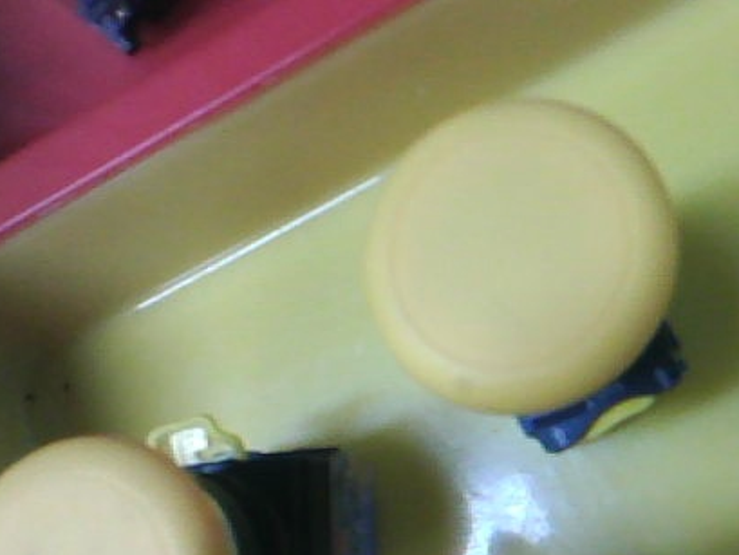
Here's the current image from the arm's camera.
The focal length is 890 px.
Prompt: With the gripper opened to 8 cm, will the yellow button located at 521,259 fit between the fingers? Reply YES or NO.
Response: YES

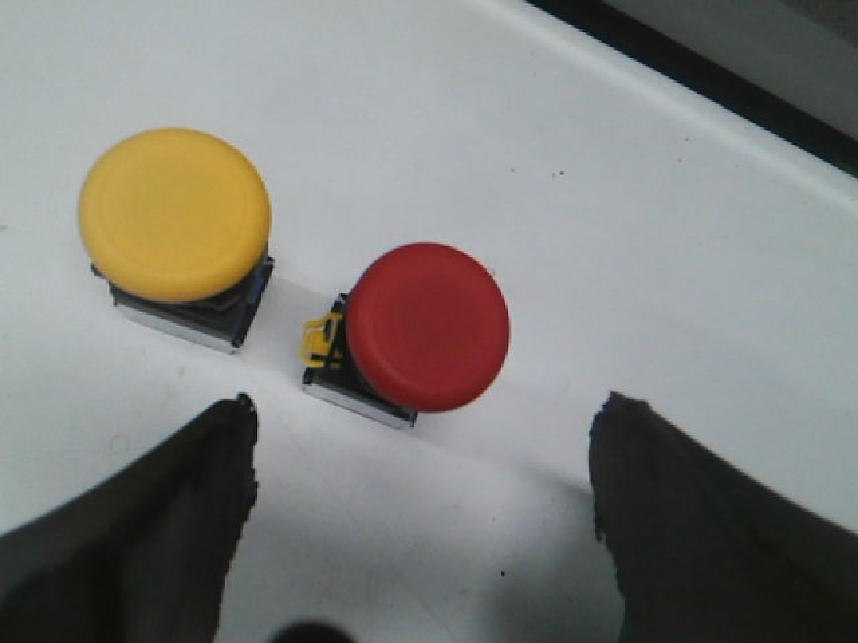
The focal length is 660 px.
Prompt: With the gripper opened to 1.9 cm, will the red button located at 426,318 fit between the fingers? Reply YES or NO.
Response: NO

